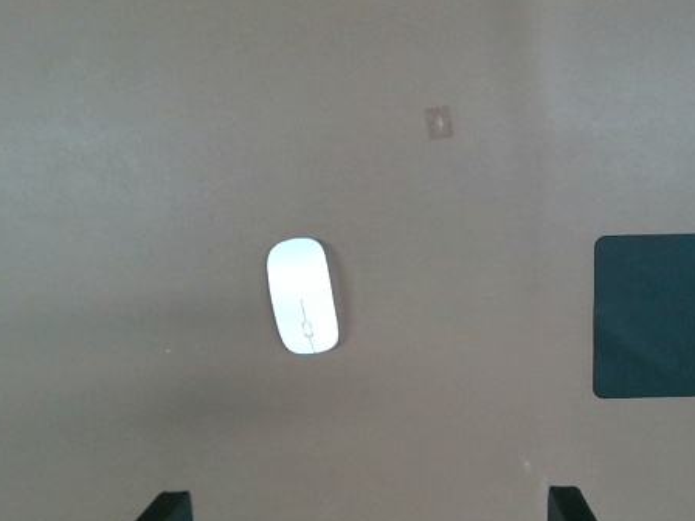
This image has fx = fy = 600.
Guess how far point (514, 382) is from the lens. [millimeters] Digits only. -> 578
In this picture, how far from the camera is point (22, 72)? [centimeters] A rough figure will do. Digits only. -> 60
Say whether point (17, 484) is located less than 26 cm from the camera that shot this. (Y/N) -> N.
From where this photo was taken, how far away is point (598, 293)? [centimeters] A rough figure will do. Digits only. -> 56
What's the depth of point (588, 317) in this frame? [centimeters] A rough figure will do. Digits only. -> 56
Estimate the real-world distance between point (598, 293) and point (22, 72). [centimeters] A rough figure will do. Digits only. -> 58
